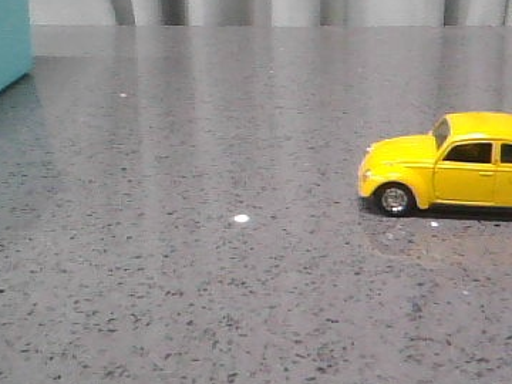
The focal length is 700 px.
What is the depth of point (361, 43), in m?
0.787
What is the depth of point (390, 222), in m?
0.314
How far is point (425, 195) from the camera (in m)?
0.309
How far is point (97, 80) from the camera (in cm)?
76.7
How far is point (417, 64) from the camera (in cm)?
76.1
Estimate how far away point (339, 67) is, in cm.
85.3
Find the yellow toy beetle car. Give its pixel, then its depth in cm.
(509, 161), 30.3 cm
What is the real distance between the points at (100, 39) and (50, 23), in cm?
5.6
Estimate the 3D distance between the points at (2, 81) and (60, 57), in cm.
29.3
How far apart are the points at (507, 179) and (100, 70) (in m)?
0.576
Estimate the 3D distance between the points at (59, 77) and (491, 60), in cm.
47.4
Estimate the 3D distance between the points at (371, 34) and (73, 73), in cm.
33.0
